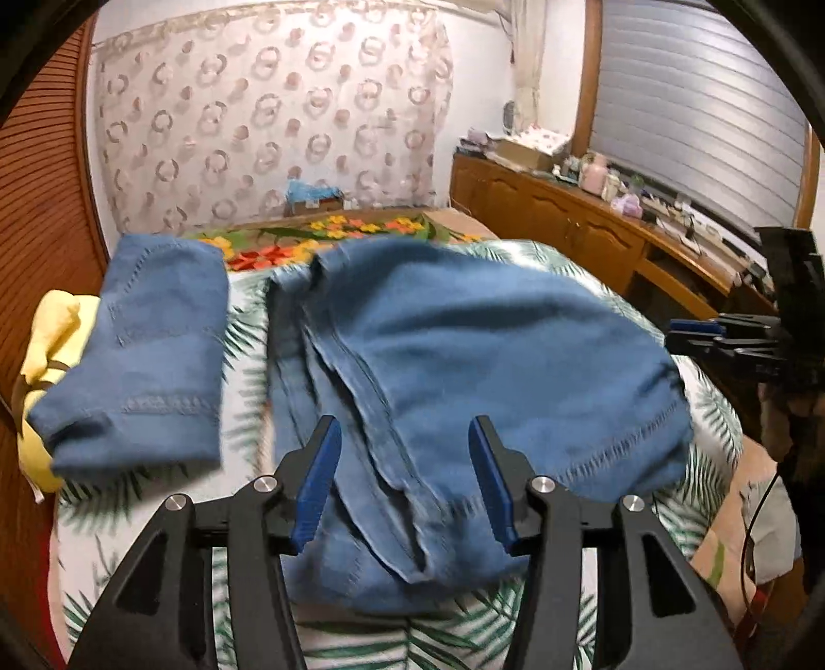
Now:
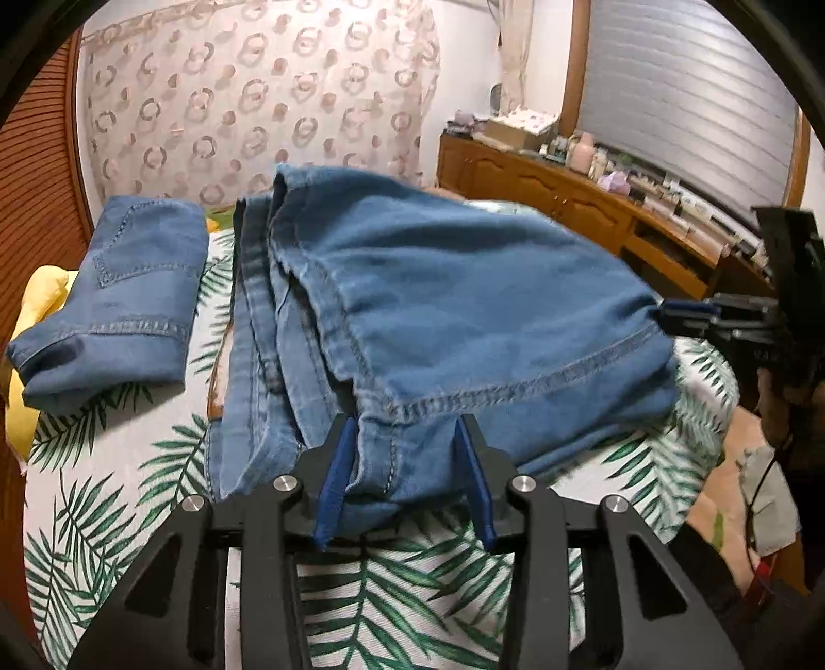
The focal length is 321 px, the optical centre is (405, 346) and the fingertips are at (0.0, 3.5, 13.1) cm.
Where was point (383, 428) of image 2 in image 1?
[438, 530]
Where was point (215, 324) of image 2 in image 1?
[246, 393]
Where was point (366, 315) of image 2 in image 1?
[410, 415]
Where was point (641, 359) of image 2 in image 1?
[660, 441]
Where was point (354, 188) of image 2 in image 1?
[387, 256]
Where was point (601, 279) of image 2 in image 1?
[626, 349]
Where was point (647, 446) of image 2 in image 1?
[656, 510]
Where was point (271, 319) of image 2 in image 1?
[313, 412]
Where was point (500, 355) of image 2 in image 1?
[536, 444]
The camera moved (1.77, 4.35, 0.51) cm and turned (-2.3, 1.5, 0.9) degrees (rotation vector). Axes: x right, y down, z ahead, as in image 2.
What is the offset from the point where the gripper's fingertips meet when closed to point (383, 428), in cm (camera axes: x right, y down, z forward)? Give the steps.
Same point in image 1: (438, 530)
Lens distortion: too large to triangulate
Depth ~ 11.1 cm
Right of the camera = (x - centre x) * depth / focal length = (383 - 405) * 11.1 / 321 = -0.8 cm
Down from the camera = (y - centre y) * depth / focal length = (428 - 346) * 11.1 / 321 = 2.8 cm
From the fingertips = (right, down, depth) - fingertips = (-0.8, 2.8, 11.1) - (0.0, 3.5, 13.1) = (-0.8, -0.7, -2.0) cm
Is that point where the fingertips would close? maybe
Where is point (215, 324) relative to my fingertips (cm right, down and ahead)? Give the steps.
Same point in image 1: (246, 393)
Lens distortion: too large to triangulate
Depth ~ 20.3 cm
Right of the camera ~ -13.8 cm
Down from the camera ~ -1.6 cm
From the fingertips = (right, down, depth) - fingertips = (-13.8, -1.6, 20.3) - (0.0, 3.5, 13.1) = (-13.8, -5.1, 7.2) cm
Is that point where the fingertips would close? no
